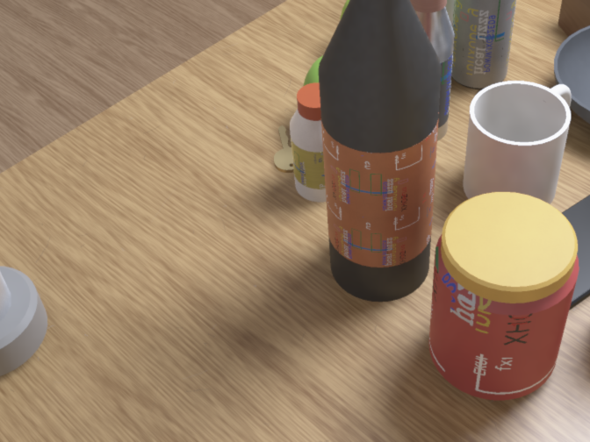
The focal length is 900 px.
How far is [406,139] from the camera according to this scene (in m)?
0.55

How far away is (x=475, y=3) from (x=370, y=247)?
0.26 meters

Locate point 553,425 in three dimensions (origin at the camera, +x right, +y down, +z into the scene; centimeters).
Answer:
(16.9, 13.4, 58.8)

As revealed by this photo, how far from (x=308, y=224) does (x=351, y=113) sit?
7.78 inches

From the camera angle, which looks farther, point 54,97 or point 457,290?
point 54,97

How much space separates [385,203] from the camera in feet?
1.94

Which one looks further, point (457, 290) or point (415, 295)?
point (415, 295)

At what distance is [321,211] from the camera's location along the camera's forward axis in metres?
0.73

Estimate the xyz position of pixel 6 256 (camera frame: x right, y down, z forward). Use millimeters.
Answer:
(-230, 28, 725)

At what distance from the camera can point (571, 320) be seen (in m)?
0.64

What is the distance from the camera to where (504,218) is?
0.56 m

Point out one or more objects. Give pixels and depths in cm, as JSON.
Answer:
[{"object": "jar", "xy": [501, 294], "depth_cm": 52.2}]

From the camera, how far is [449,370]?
1.966 feet

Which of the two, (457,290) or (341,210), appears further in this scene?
(341,210)

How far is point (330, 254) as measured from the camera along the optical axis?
0.68m

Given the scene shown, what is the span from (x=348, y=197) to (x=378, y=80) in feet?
0.33

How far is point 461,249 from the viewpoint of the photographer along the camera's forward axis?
1.773ft

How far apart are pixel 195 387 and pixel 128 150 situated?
0.854 ft
